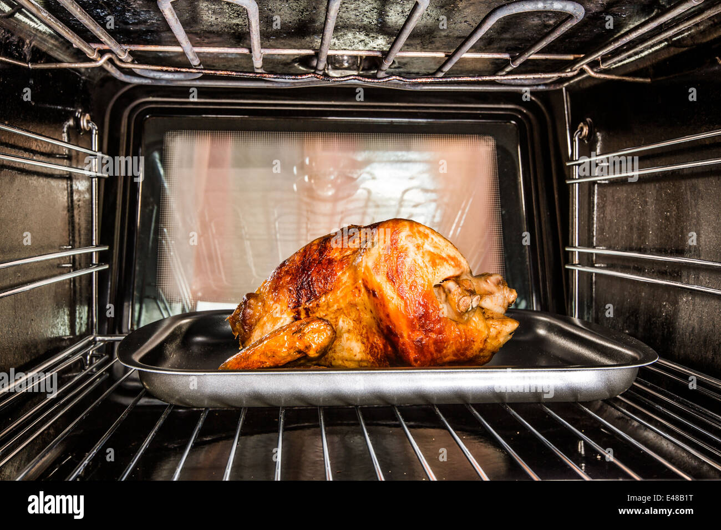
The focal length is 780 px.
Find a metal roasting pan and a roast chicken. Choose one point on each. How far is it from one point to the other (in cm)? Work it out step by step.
Metal roasting pan: pixel (502, 378), depth ≈ 55.0 cm
Roast chicken: pixel (374, 304), depth ≈ 63.3 cm
Difference across the image ≈ 10.2 cm
Depth difference = 63.3 − 55.0 = 8.3 cm
Straight-line distance = √(difference across the image² + depth difference²) = √(10.2² + 8.3²) = 13.2 cm
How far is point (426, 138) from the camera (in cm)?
80.4
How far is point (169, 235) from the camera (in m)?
0.77
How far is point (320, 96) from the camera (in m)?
0.78
